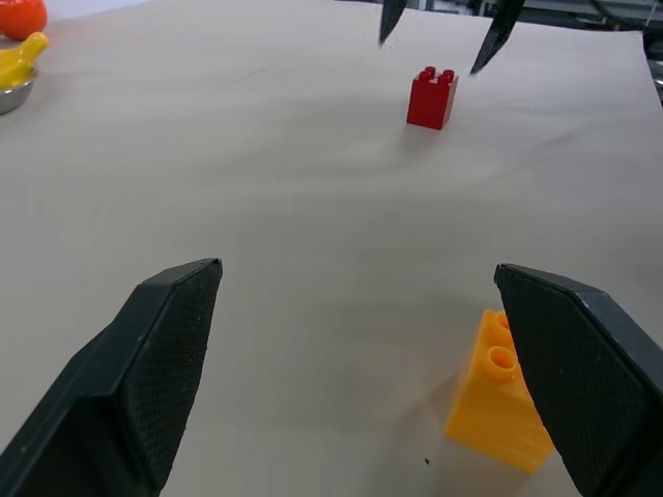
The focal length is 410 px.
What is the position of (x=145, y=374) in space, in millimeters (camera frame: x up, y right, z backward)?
(-19, -28, -62)

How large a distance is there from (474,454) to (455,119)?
296 mm

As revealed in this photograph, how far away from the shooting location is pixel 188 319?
78mm

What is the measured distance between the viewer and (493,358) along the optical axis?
13.0 centimetres

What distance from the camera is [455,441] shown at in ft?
0.472

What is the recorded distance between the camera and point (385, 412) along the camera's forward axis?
0.150 metres

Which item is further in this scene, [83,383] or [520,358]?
[520,358]

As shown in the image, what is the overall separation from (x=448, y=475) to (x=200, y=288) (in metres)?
0.106

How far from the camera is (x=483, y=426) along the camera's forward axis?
133 mm

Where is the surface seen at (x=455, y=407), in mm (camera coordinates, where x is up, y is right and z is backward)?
(-54, 42, -139)

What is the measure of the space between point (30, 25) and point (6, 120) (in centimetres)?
22.8

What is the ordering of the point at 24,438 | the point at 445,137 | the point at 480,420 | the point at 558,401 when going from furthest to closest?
1. the point at 445,137
2. the point at 480,420
3. the point at 558,401
4. the point at 24,438

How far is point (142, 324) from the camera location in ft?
0.214

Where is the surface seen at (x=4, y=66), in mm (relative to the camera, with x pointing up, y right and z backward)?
(166, -295, -364)

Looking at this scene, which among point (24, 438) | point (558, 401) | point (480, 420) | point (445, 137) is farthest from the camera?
point (445, 137)

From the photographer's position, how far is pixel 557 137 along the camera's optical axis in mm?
338

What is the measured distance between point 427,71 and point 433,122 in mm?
42

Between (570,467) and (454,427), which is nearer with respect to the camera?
(570,467)

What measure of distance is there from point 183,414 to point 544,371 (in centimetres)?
6.9

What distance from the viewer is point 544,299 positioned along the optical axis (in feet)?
0.264

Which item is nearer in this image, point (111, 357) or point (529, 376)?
point (111, 357)

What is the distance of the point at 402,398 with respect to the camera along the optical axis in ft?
0.508

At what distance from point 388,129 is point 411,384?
241mm
